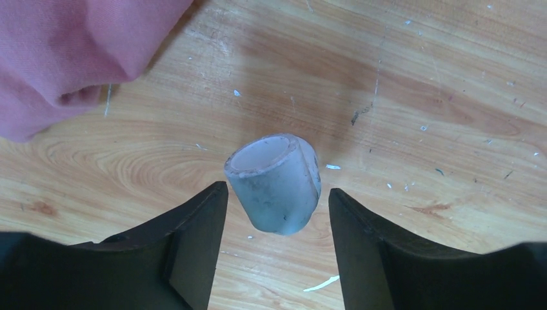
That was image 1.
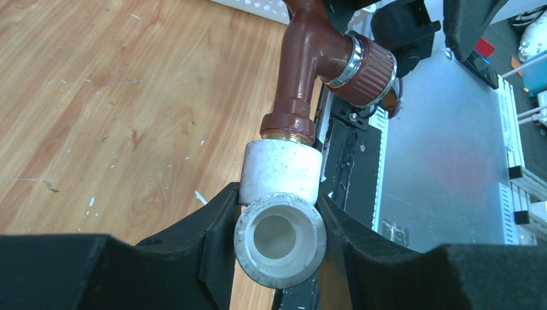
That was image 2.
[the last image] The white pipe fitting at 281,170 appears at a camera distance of 0.115 meters.
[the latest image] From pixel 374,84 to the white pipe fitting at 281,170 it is 0.067 meters.
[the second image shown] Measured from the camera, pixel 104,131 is 0.284 meters away.
